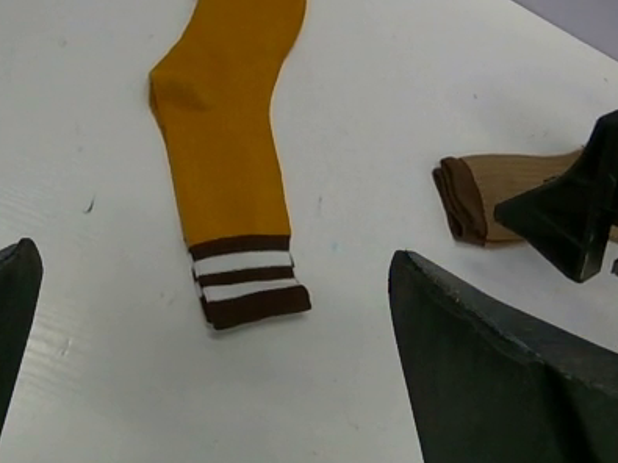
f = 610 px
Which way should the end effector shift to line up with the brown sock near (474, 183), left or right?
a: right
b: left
a
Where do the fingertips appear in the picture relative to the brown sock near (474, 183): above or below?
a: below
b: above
a
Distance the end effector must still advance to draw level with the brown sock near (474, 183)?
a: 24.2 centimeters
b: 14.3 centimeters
a
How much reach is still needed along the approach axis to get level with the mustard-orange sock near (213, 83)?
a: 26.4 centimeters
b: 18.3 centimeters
a
